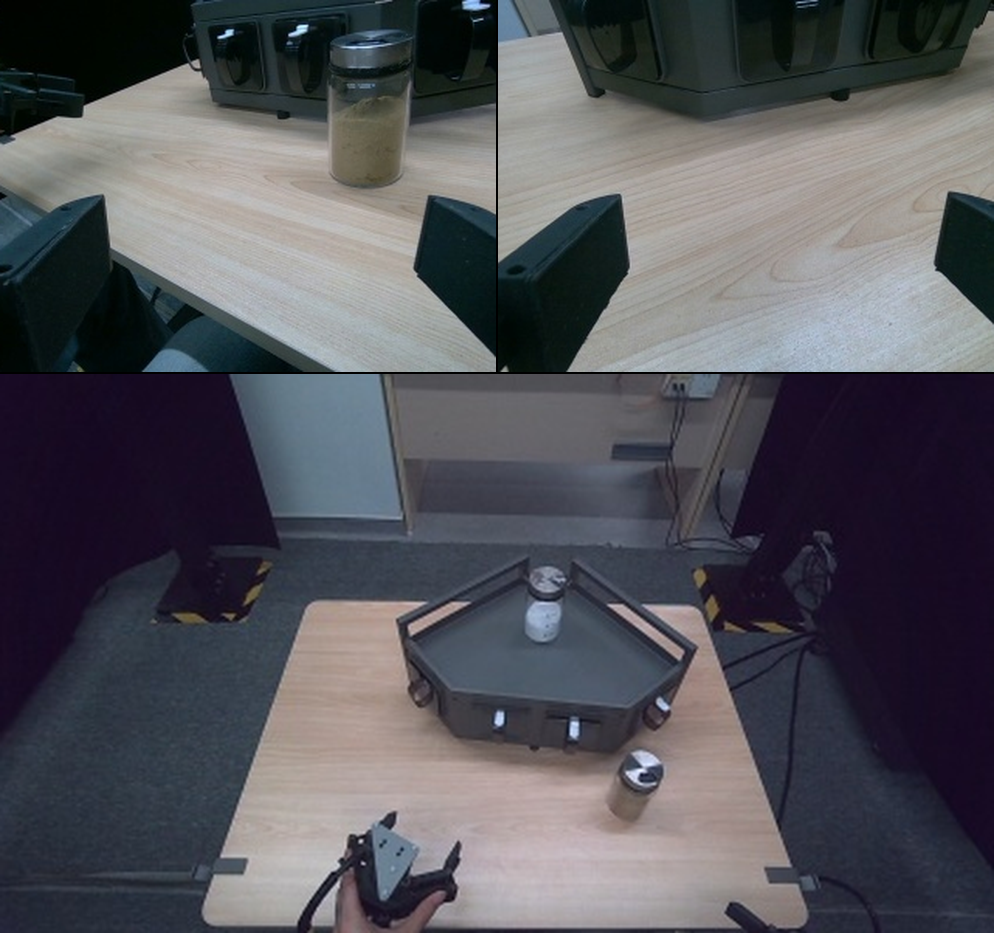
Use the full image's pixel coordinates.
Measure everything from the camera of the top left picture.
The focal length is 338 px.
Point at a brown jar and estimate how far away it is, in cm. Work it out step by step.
Location: (369, 109)
Edge pixels: (327, 106), (409, 109)
Size in pixels = sqrt((409 - 327)**2 + (109 - 106)**2) = 82 px
Physical size ~ 5.0 cm
Depth = focal length * physical size / size in pixels = 338 * 5.0 / 82 = 20.6 cm
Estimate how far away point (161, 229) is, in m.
0.232
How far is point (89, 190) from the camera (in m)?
0.305
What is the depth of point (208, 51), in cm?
39.8
